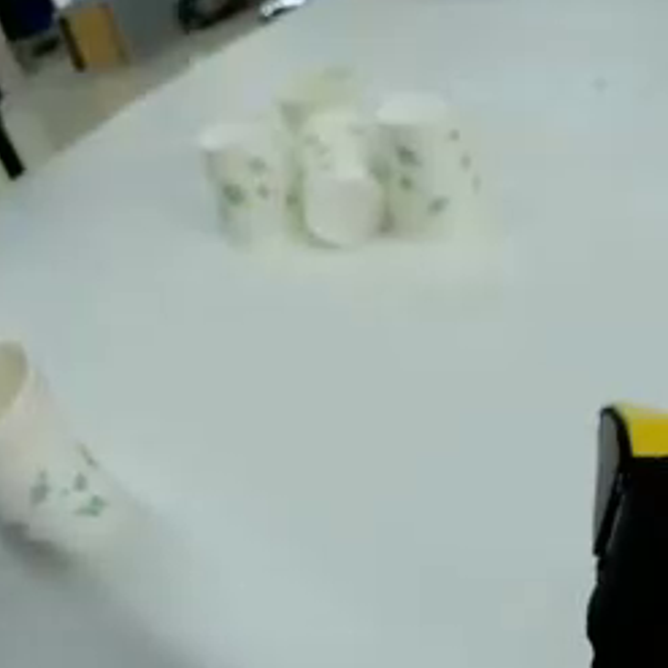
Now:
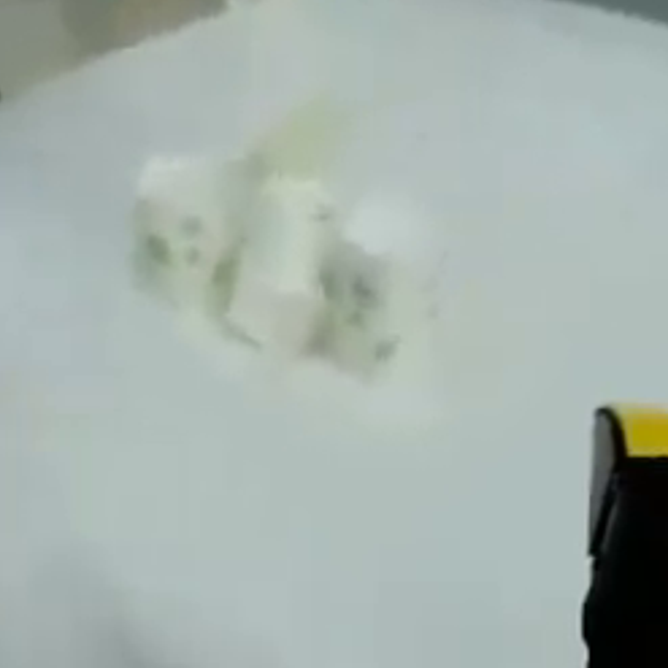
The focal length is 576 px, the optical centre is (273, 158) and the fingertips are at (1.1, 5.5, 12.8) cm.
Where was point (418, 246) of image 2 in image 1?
[440, 111]
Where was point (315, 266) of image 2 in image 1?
[364, 164]
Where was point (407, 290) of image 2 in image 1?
[442, 149]
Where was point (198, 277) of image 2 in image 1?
[272, 206]
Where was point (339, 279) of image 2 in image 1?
[385, 162]
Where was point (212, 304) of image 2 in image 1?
[289, 223]
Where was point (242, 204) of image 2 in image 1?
[292, 147]
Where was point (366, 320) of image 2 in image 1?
[415, 181]
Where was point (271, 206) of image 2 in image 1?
[316, 143]
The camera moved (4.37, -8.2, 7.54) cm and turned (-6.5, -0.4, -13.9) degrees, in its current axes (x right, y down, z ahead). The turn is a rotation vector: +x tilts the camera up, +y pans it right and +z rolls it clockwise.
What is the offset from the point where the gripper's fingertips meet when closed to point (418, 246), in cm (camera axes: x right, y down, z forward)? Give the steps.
In image 1: (440, 111)
Lens distortion: small
With the camera's turn undone = (440, 111) rotated by (6.5, 0.4, 13.9) degrees = (461, 88)
Shift in y = 88 − 246 = -158 px
Pixels from centre = 88 − 158 = -70 px
Depth = (focal length × move down − pixels from centre × move ahead) / shift = (576 × (-8.2) − (-70) × 7.54) / (-158) = (-4723.2 − (-527.8)) / (-158) = -4195.4 / (-158) = 26.6 cm
Right of the camera ≈ 6.9 cm
Down from the camera ≈ 4.2 cm
From the fingertips = (right, down, depth) − fingertips = (6.9, 4.2, 26.6) − (1.1, 5.5, 12.8) = (5.8, -1.3, 13.8) cm
Between the fingers? no
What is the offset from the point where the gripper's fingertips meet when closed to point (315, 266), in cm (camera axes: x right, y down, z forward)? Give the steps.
In image 1: (364, 164)
Lens distortion: small
With the camera's turn undone = (364, 164) rotated by (6.5, 0.4, 13.9) degrees = (372, 121)
Shift in y = 121 − 266 = -145 px
Pixels from centre = 121 − 158 = -37 px
Depth = (focal length × move down − pixels from centre × move ahead) / shift = (576 × (-8.2) − (-37) × 7.54) / (-145) = (-4723.2 − (-278.98)) / (-145) = -4444.22 / (-145) = 30.6 cm
Right of the camera = (x − centre x) × depth / focal length = (315 − 273) × 30.6 / 576 = 2.2 cm
Down from the camera = (y − centre y) × depth / focal length = (266 − 158) × 30.6 / 576 = 5.7 cm
From the fingertips = (right, down, depth) − fingertips = (2.2, 5.7, 30.6) − (1.1, 5.5, 12.8) = (1.1, 0.2, 17.8) cm
Between the fingers? no
